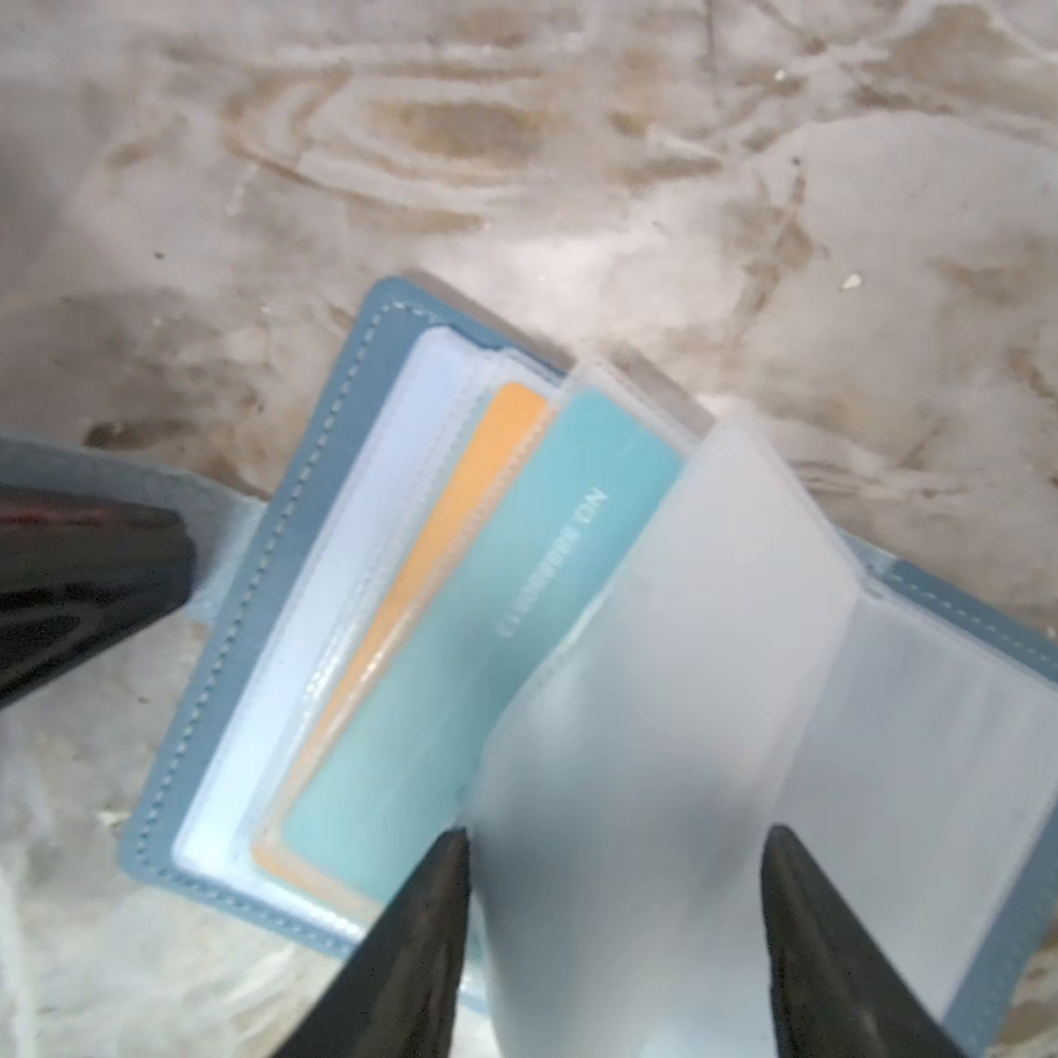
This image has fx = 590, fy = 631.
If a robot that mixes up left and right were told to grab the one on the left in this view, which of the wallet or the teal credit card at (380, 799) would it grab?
the wallet
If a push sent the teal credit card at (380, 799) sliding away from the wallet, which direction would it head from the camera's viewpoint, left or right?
left
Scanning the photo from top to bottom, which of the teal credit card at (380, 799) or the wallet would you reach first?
the wallet
